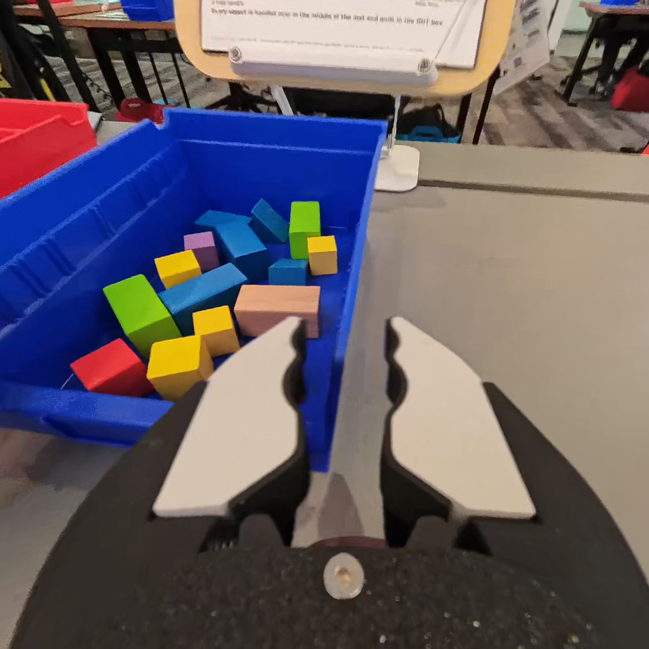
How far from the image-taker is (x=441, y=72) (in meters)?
0.346

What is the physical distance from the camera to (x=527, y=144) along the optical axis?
251.6 centimetres

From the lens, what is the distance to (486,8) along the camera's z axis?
32.7 cm

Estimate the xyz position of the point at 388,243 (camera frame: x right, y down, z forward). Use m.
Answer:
(0.073, -0.086, 0.359)

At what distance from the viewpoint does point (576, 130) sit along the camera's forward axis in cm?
273.5

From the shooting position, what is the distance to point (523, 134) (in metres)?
2.677

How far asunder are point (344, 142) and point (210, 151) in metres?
0.134

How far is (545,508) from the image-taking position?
5.7 centimetres

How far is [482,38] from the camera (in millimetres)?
332

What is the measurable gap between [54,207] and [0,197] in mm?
91

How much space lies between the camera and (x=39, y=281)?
0.224 m

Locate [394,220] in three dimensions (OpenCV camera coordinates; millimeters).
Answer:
(86, -121, 393)

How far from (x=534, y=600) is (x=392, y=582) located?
2.0 centimetres

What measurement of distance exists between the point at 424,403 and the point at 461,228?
0.346 m

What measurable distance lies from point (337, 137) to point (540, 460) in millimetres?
327

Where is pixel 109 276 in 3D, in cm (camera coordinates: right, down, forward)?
(-16.3, -3.5, 27.2)

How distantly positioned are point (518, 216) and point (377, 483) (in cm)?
36.8

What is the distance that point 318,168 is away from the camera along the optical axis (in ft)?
1.118
